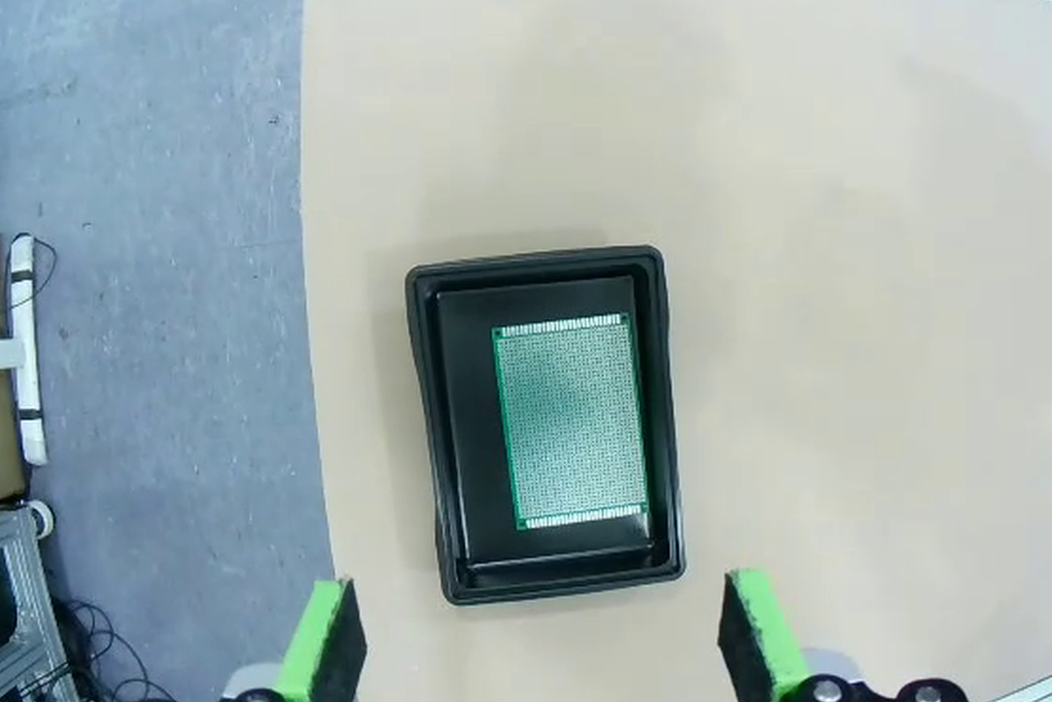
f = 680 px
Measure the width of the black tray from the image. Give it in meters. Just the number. 0.132
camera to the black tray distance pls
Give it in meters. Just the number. 0.397
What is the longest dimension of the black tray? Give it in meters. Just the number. 0.190
